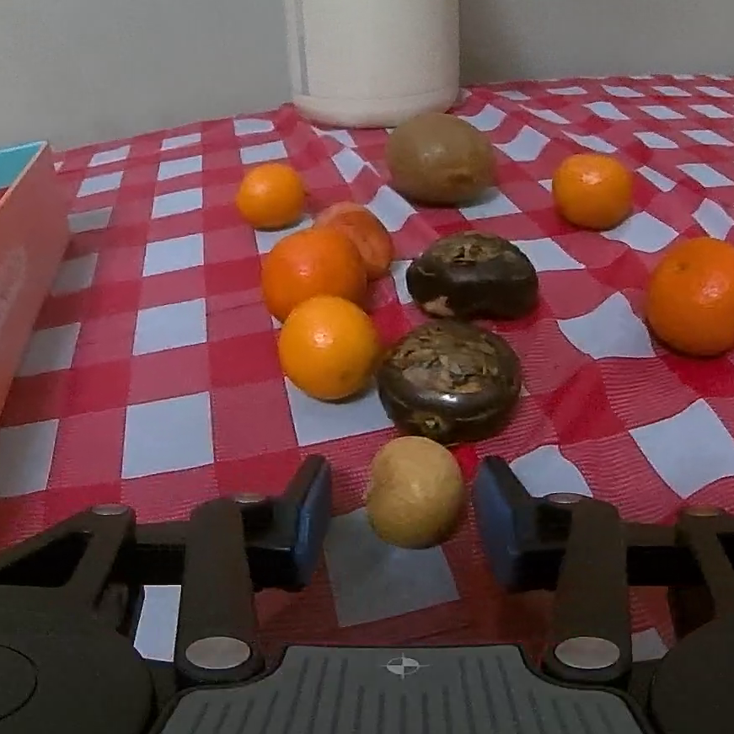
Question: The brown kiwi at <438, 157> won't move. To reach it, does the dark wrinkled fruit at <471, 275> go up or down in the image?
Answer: up

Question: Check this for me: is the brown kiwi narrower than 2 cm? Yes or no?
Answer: no

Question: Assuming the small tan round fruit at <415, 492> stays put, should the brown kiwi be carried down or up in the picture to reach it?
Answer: down

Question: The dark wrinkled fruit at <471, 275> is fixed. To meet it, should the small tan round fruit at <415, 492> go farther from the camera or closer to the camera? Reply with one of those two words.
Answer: farther

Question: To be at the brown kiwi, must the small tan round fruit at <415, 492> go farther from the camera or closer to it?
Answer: farther

